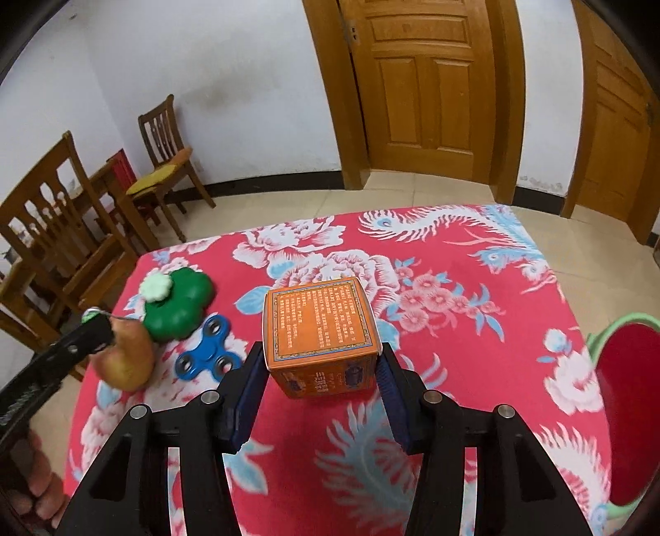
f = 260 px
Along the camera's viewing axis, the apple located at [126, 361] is 16.1 cm out.
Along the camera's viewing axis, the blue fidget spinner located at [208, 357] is 19.5 cm out.
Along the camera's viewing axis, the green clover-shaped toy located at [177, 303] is 22.5 cm out.
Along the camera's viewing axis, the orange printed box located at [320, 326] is 10.8 cm out.
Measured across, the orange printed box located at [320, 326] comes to 4.8 cm.
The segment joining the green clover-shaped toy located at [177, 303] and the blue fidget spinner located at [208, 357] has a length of 7.1 cm.
